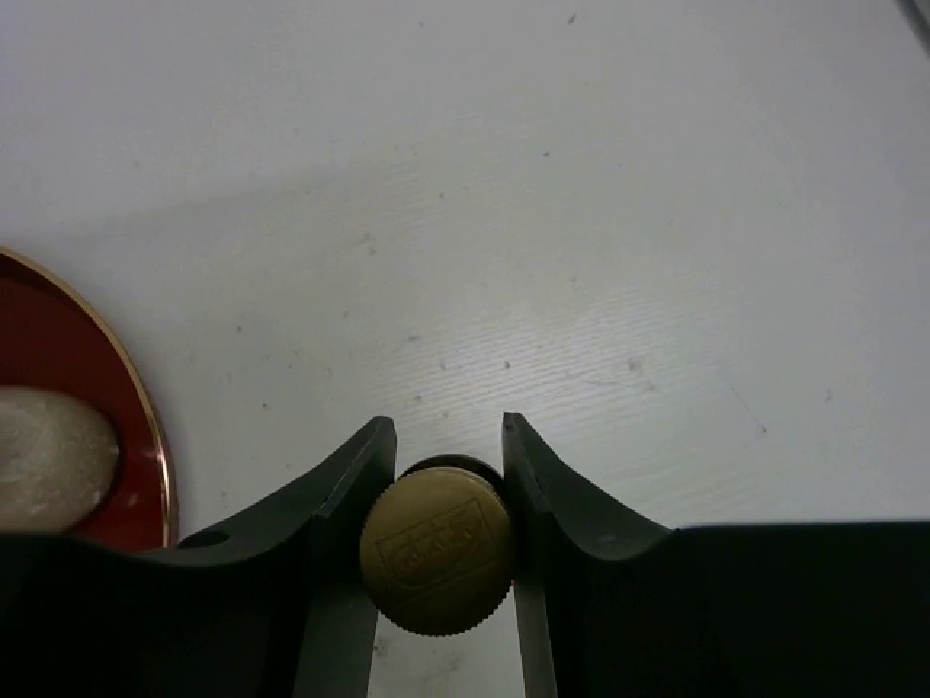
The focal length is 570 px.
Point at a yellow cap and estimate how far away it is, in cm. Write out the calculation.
Location: (438, 534)
Endpoints: (437, 467), (437, 634)
Apparent size = 634 - 467 = 167 px
True size: about 2.7 cm
Distance from the camera = focal length * true size / apparent size = 570 * 2.7 / 167 = 9.2 cm
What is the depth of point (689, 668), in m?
0.036
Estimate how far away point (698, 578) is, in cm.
3.4
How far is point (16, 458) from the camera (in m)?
0.206
